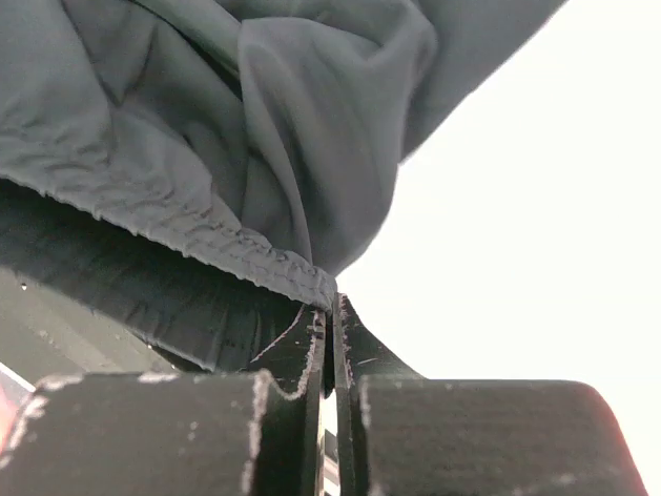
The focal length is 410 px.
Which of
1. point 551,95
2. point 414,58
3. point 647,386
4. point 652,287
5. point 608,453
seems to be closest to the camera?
point 608,453

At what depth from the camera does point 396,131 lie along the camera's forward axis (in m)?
0.194

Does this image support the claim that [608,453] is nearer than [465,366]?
Yes

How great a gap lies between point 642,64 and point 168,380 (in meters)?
0.250

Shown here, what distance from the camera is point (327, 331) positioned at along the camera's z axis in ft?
0.350

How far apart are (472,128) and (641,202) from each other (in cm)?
9.8

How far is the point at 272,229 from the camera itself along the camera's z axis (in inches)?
7.92

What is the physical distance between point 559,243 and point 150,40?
0.788ft

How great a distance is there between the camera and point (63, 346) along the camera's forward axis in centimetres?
33.6

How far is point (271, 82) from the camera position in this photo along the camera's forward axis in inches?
7.13

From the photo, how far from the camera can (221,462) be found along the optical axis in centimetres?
3.0

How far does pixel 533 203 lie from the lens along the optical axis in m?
0.226

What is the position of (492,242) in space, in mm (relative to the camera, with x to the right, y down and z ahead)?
(95, -3, 239)

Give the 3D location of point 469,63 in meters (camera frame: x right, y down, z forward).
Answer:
(0.067, -0.090, 0.198)

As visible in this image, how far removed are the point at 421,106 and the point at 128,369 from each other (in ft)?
0.978

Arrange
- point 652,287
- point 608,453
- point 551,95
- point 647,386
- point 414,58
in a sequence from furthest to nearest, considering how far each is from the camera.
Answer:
1. point 647,386
2. point 652,287
3. point 551,95
4. point 414,58
5. point 608,453

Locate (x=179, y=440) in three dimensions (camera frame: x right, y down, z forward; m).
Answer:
(-0.012, 0.015, 0.031)

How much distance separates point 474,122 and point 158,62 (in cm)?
16.3

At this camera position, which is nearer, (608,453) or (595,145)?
(608,453)

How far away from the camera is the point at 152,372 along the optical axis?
34.0cm

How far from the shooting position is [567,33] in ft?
0.643

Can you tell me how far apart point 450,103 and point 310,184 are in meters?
0.083

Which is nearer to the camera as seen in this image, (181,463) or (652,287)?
(181,463)
